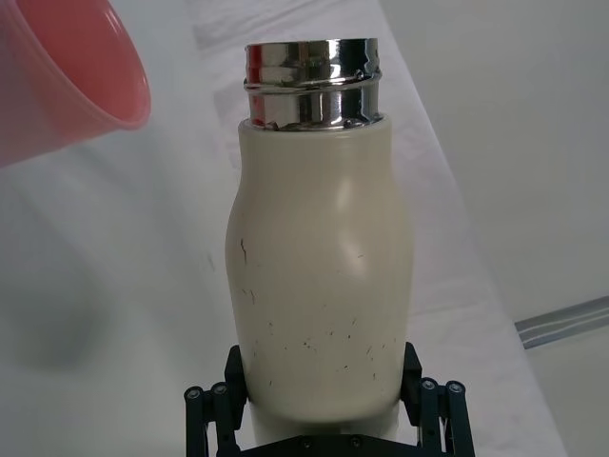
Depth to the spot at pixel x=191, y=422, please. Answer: Estimated at 14 cm.
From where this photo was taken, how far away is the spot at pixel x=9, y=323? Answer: I'd estimate 15 cm.
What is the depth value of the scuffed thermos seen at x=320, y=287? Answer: The camera is 11 cm from the scuffed thermos seen at x=320, y=287.
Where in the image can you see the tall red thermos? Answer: The camera can't see the tall red thermos from here.
